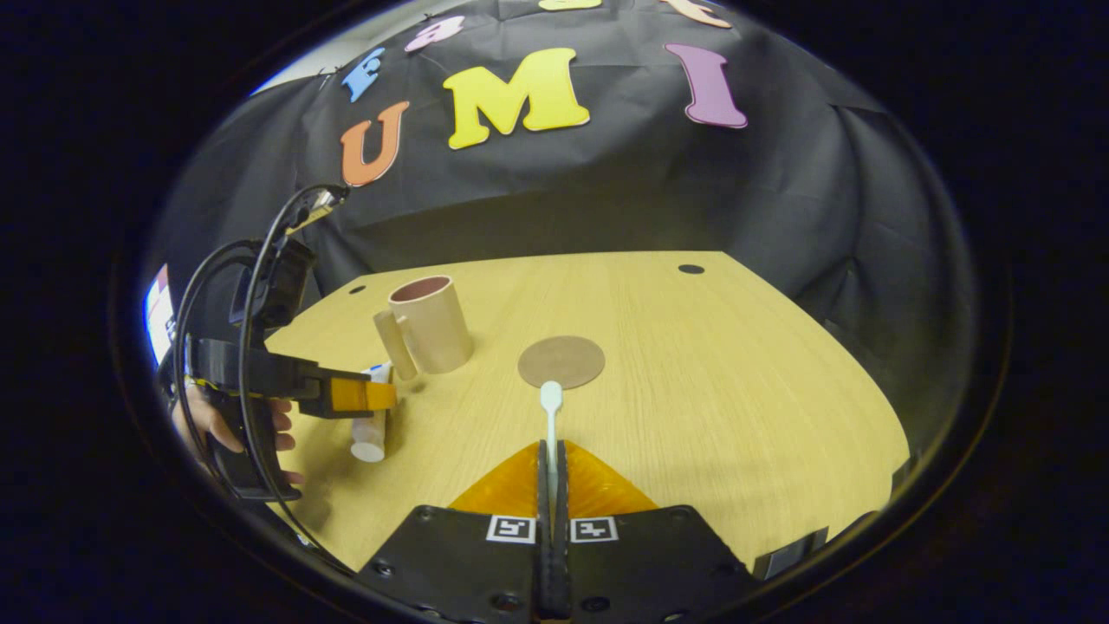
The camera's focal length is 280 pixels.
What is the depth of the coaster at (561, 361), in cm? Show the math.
Physical span ~ 9.3 cm
Opposite edges: (517, 362), (605, 362)
Span in the image = 605 - 517 = 88 px
Distance = focal length * physical span / span in the image = 280 * 9.3 / 88 = 29.6 cm
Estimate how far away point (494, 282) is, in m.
0.549
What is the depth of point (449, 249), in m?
0.730
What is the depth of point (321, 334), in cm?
43.8
